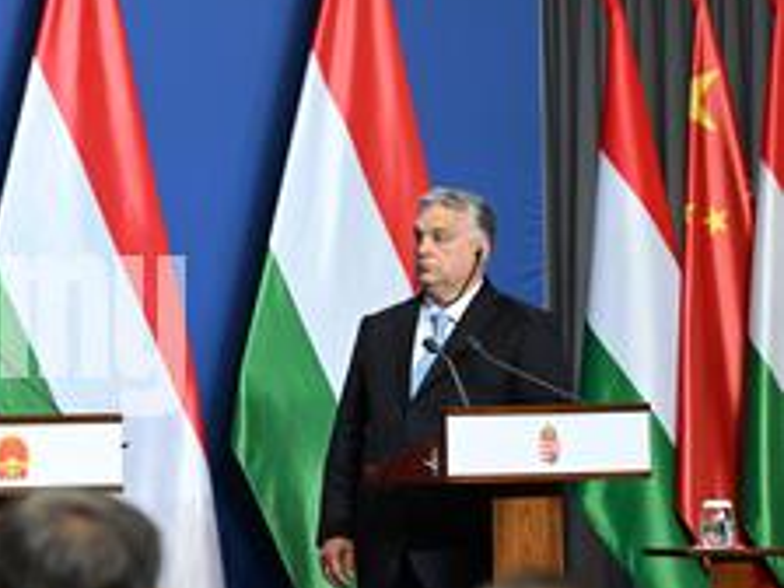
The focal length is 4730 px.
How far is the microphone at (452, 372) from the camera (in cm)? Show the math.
Opposite edges: (428, 334), (470, 406)
Physical size across the line of sight ~ 20.1 cm
Apparent size = sqrt((470 - 428)**2 + (406 - 334)**2) = 83 px
Depth = focal length * physical size / apparent size = 4730 * 20.1 / 83 = 1145.5 cm
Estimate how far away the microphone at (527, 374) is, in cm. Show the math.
Opposite edges: (465, 341), (574, 401)
Physical size across the line of sight ~ 29.5 cm
Apparent size = sqrt((574 - 465)**2 + (401 - 341)**2) = 124 px
Depth = focal length * physical size / apparent size = 4730 * 29.5 / 124 = 1125.3 cm
